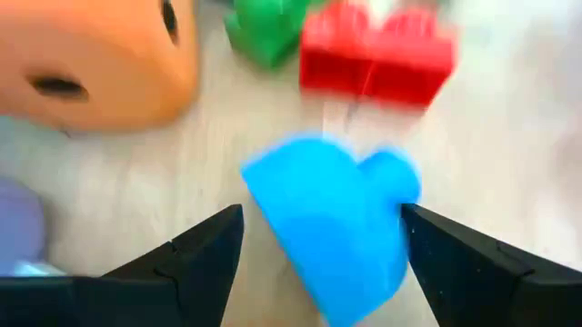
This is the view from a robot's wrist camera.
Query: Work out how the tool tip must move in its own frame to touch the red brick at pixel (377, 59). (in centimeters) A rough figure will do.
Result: 3 centimeters right / 5 centimeters up / 4 centimeters forward.
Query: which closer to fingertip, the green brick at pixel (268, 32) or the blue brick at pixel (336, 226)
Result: The blue brick.
